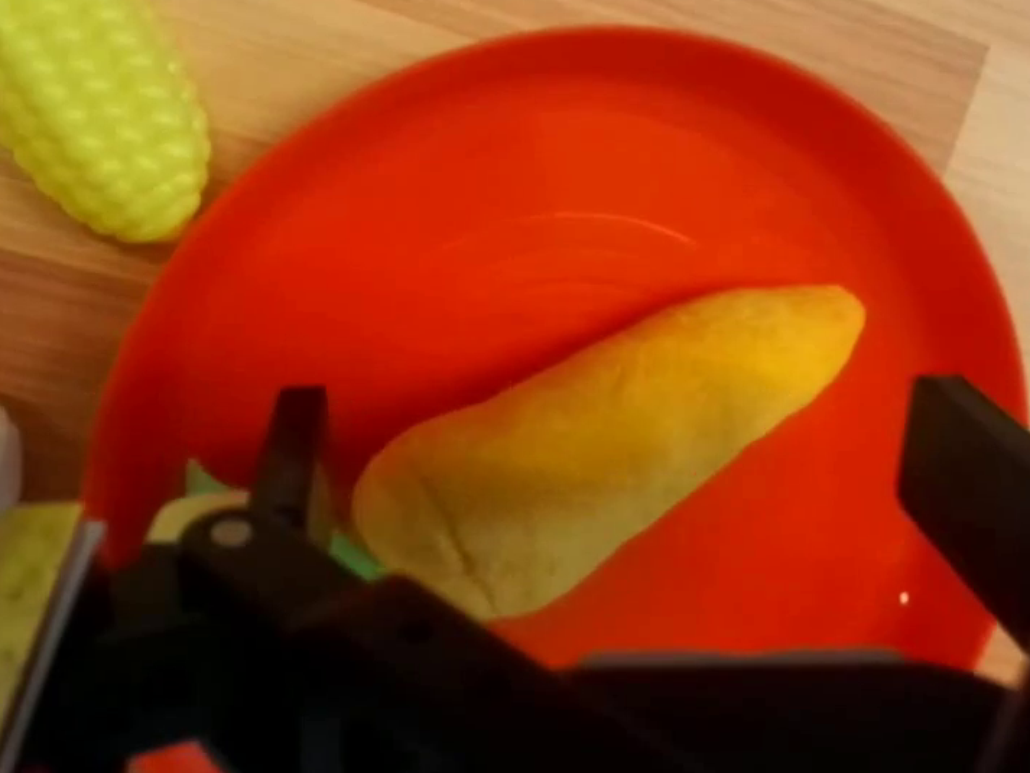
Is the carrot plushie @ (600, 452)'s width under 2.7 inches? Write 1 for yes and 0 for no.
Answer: 1
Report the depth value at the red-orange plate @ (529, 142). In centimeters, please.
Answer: ~20.3 centimeters.
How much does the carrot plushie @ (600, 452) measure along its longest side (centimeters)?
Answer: ~10.5 centimeters.
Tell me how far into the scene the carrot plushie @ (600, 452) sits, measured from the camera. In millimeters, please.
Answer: ~191 millimeters.
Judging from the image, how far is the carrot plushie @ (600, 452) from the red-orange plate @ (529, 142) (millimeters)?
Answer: ~60 millimeters.
